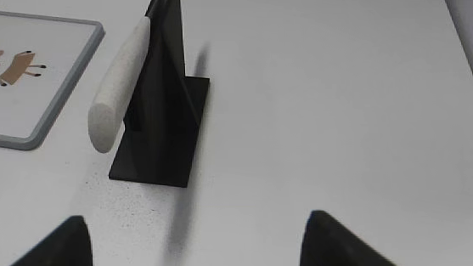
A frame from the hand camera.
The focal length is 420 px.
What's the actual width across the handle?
Roughly 2.1 centimeters
